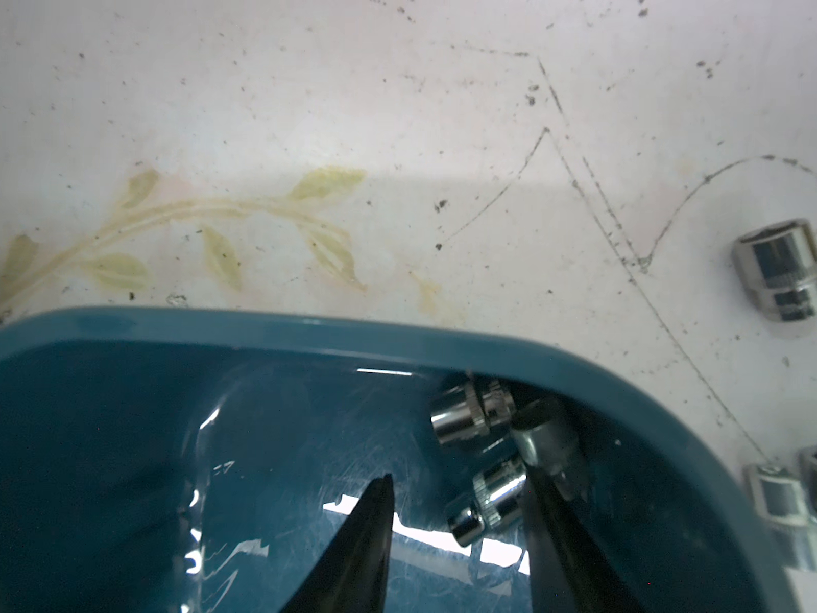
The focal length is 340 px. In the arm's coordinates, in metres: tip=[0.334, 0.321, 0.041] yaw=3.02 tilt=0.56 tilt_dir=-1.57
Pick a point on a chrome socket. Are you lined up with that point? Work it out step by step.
Chrome socket: pixel (781, 266)
Spot straight below the gripper: (460, 466)
Error right in the picture ≈ 0.094 m
Error up in the picture ≈ 0.060 m
Picture right, in the arm's axes = (cos(yaw), sin(yaw)) = (cos(3.02), sin(3.02)) = (-0.993, 0.121)
Picture up, in the arm's axes = (-sin(yaw), cos(yaw)) = (-0.121, -0.993)
Move = error right × picture right + error up × picture up = 0.094 × (-0.993, 0.121) + 0.060 × (-0.121, -0.993) = (-0.101, -0.048) m
New position = tip + move = (0.334, 0.321) + (-0.101, -0.048) = (0.233, 0.273) m
Length of the move = √((-0.101)² + (-0.048)²) = 0.112 m
Lined up (within 0.02 m)? 0.112 ≥ 0.02, so no
